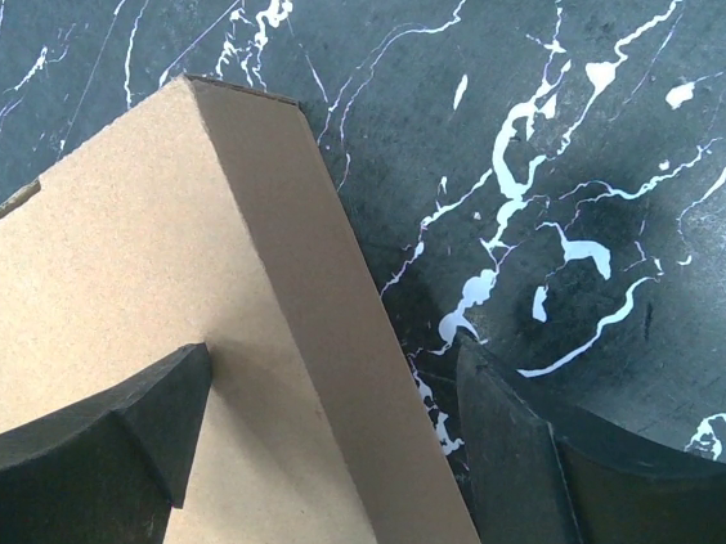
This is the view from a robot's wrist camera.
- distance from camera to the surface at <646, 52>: 6 inches
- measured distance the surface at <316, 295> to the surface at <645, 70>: 4 inches
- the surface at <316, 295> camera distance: 6 inches
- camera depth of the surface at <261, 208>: 6 inches
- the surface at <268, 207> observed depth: 6 inches
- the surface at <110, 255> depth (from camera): 6 inches
